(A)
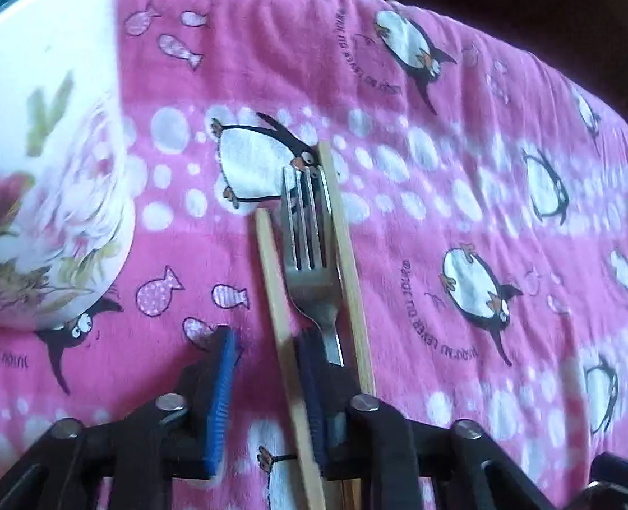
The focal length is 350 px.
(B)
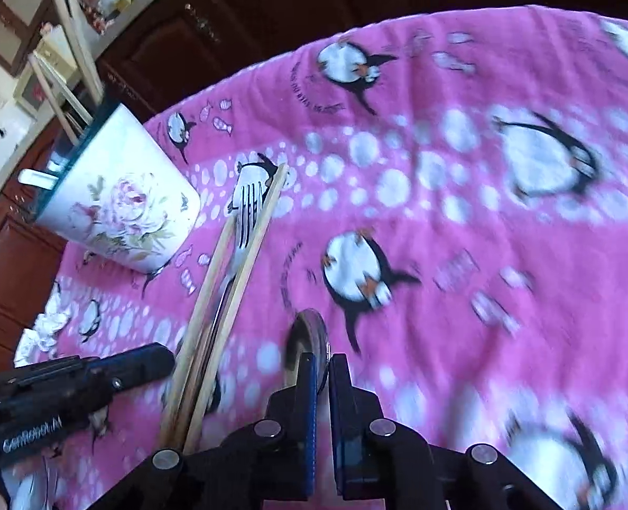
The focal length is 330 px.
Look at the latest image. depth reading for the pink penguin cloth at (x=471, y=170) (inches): 5.9
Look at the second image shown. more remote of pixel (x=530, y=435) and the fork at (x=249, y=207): fork at (x=249, y=207)
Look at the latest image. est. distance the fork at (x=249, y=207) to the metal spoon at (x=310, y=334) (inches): 4.4
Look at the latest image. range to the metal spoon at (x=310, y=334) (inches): 5.6
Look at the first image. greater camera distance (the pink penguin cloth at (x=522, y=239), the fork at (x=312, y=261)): pink penguin cloth
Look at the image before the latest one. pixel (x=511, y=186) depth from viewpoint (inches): 7.4
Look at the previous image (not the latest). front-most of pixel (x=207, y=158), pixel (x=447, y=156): pixel (x=207, y=158)
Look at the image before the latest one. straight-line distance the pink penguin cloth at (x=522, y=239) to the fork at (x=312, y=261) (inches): 5.2
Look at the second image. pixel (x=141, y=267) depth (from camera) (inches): 9.8
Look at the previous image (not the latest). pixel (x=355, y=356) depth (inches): 4.9
